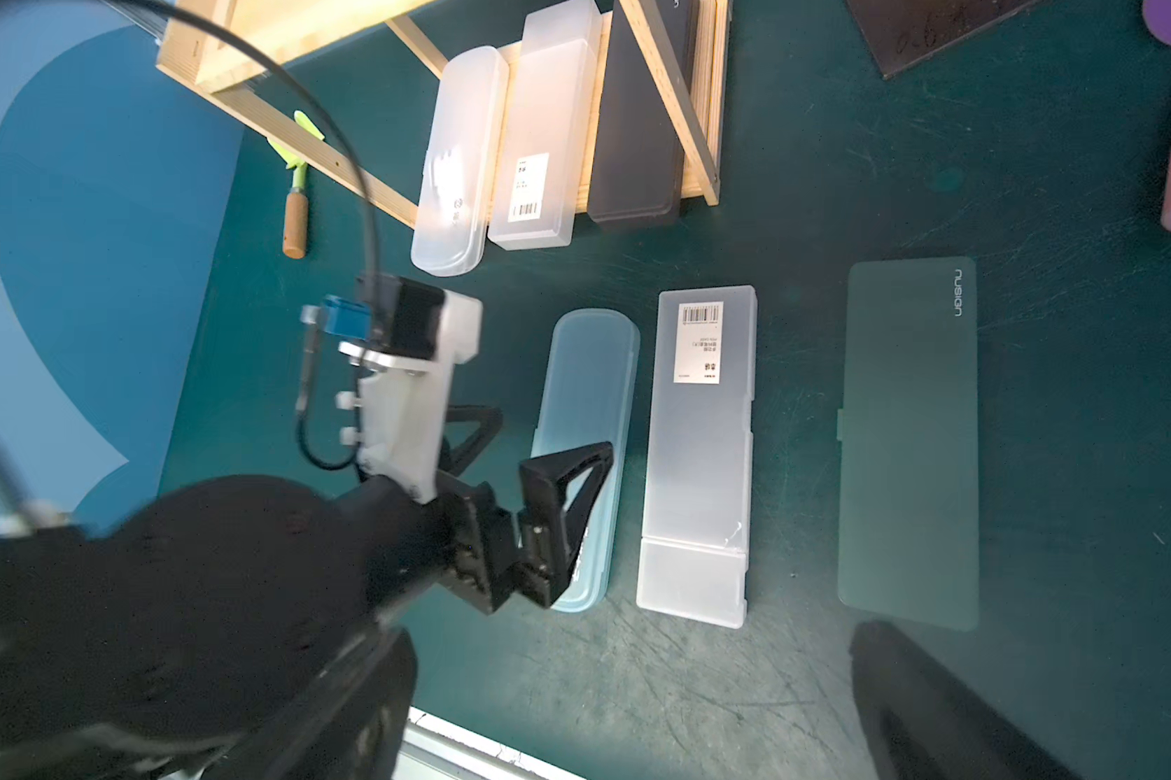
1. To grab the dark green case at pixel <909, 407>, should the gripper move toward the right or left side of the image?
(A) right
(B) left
(A)
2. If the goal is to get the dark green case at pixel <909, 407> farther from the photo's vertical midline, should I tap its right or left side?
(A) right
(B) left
(B)
